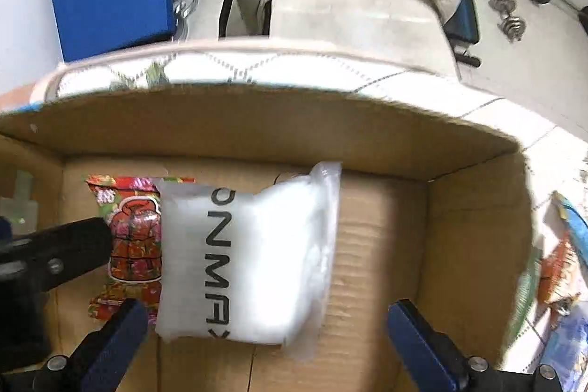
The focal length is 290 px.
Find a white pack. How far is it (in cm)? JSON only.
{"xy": [249, 261], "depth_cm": 14.2}
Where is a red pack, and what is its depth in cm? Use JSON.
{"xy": [129, 238], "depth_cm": 17.5}
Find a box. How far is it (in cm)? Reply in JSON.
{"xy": [475, 238], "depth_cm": 13.1}
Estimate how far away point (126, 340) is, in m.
0.085
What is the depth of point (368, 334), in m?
0.191
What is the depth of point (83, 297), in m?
0.211
